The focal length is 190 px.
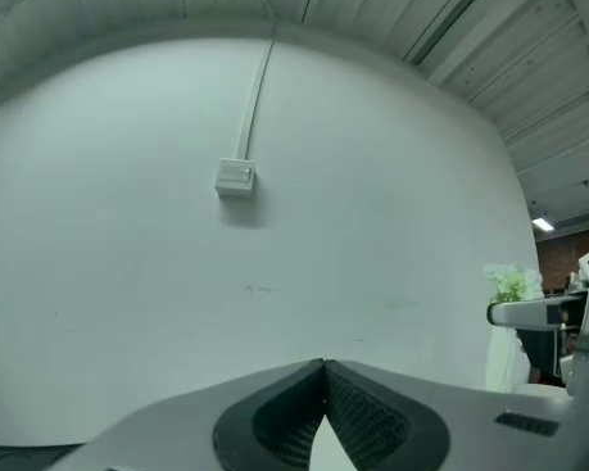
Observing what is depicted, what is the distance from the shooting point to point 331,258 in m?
0.487

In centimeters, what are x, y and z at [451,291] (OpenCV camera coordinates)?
(55.4, 18.9, 53.7)

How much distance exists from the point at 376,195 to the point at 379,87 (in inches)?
24.83

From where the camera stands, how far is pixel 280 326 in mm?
418

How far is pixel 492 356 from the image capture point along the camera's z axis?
253 millimetres

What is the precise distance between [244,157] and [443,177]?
77.7cm

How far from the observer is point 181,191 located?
472 mm

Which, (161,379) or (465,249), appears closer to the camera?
(161,379)

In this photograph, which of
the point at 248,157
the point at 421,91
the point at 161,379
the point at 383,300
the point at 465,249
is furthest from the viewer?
the point at 421,91

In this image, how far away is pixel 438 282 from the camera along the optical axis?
1.742ft

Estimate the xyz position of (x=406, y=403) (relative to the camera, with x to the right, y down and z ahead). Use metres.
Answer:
(0.039, 0.061, 0.047)

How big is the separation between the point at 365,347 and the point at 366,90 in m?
1.000

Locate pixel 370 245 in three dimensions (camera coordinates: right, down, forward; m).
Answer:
(0.212, 0.026, 0.518)

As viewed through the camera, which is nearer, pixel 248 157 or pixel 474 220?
pixel 248 157

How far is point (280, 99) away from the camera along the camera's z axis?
0.619m

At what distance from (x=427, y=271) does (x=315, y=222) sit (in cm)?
40.7

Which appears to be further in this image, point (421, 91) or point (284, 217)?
point (421, 91)

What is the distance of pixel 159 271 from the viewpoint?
40.9 cm

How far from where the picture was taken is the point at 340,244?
502 millimetres

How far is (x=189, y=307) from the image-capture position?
0.398 metres

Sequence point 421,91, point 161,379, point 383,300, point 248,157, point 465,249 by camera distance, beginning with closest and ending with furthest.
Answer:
1. point 161,379
2. point 383,300
3. point 248,157
4. point 465,249
5. point 421,91

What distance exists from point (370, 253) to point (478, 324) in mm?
608

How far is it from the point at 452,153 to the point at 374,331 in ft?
3.074
